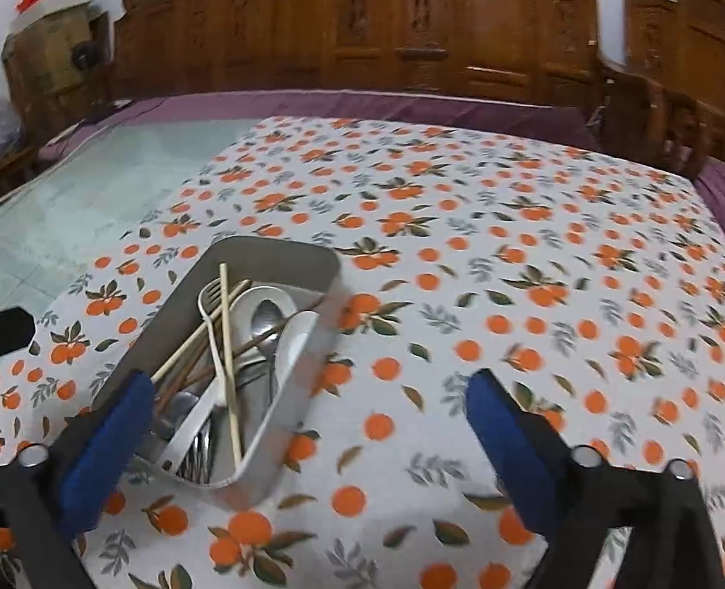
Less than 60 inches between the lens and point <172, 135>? Yes
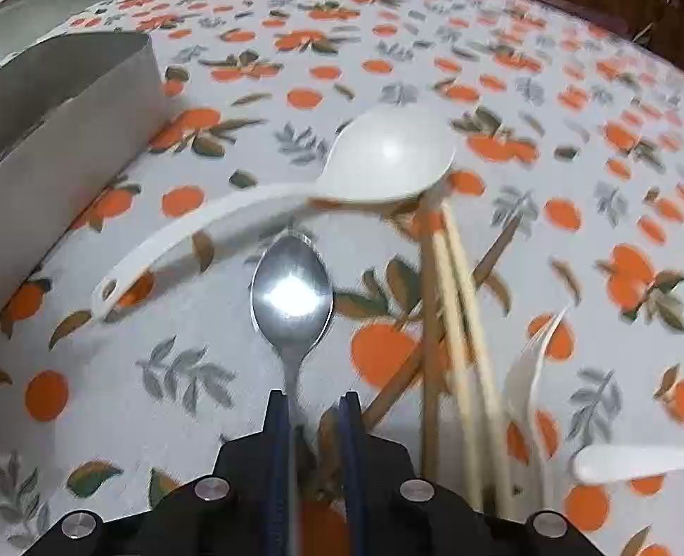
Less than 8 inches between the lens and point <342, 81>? No
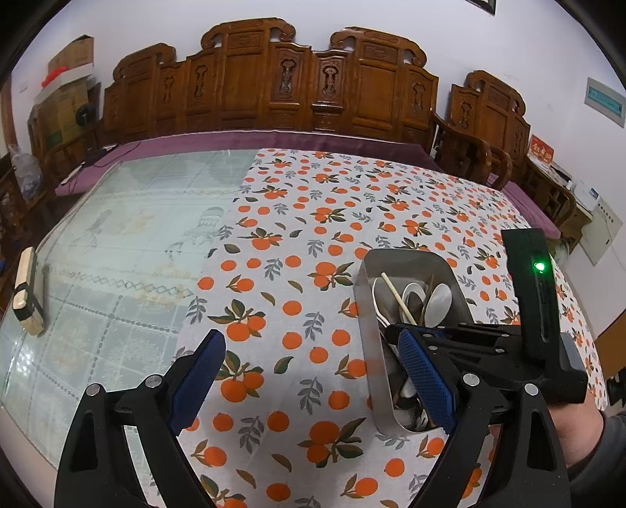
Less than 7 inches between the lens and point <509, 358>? Yes
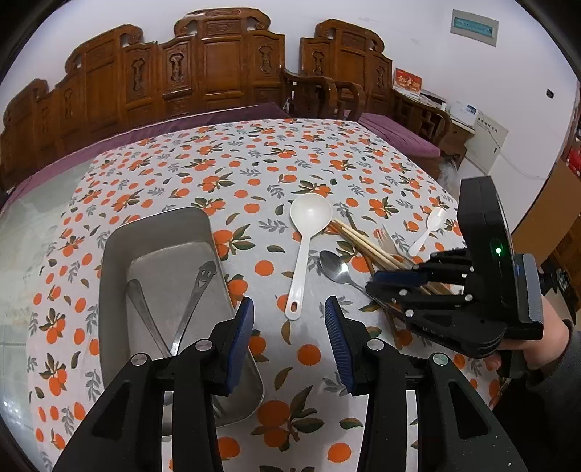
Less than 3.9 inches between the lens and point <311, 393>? No
